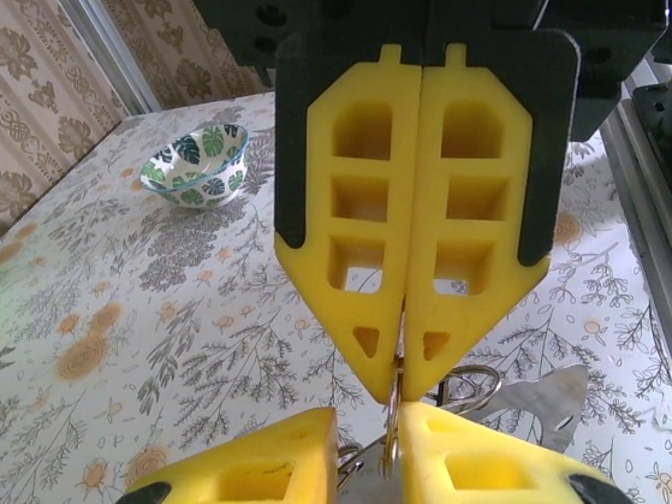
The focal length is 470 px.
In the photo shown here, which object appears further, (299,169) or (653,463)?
(653,463)

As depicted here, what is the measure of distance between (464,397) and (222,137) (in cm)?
40.3

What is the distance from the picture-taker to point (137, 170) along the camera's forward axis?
65.3 centimetres

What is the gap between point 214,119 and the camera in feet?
2.331

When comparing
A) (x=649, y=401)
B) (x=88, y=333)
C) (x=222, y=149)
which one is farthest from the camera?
(x=222, y=149)

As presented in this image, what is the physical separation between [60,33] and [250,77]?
28.8cm

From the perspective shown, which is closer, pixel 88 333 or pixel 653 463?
pixel 653 463

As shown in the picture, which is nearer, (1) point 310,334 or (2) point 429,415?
(2) point 429,415

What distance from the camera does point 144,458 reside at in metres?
0.312

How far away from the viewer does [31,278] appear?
52.1 centimetres

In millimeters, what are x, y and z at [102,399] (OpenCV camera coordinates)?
(-177, 113, 362)

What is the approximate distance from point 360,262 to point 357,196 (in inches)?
0.62

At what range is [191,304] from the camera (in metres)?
0.413

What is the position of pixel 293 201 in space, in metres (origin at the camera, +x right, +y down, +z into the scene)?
(-0.008, -0.009, 0.087)

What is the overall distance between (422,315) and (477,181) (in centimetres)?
2.6

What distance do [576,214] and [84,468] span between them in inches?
15.84

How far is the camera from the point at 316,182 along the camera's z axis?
0.085m

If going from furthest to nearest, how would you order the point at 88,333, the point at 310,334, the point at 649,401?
1. the point at 88,333
2. the point at 310,334
3. the point at 649,401

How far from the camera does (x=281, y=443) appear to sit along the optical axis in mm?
75

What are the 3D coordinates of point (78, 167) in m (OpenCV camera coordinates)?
(-0.386, -0.126, 0.719)

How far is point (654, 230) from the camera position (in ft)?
1.095

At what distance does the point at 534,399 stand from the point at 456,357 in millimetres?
205

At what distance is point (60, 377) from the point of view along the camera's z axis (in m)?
0.393
